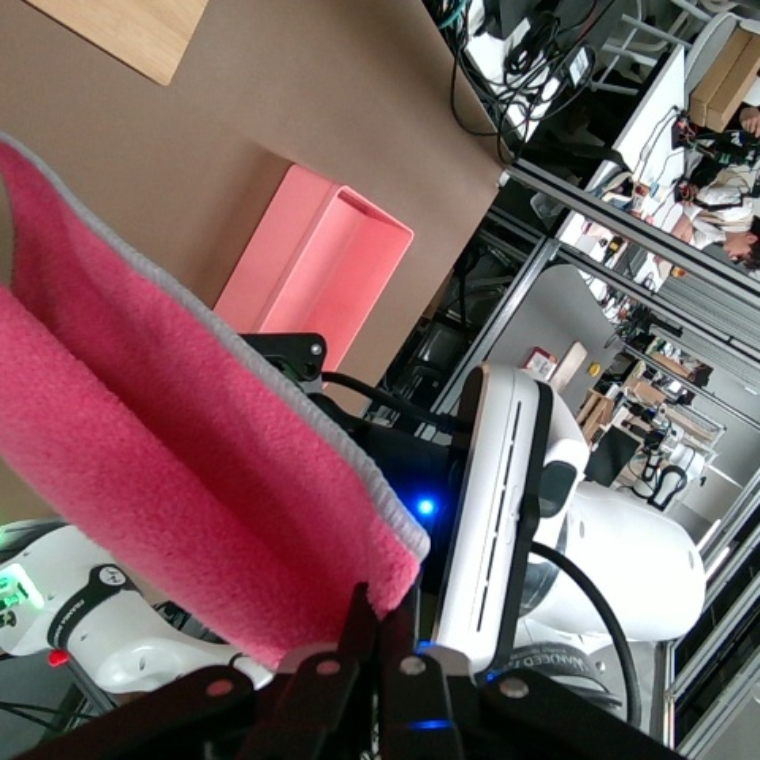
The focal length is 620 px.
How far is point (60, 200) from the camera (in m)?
0.194
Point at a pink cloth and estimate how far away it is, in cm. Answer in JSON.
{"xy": [159, 434], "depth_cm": 18.9}
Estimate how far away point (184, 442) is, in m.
0.186
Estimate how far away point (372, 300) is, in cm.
107.5
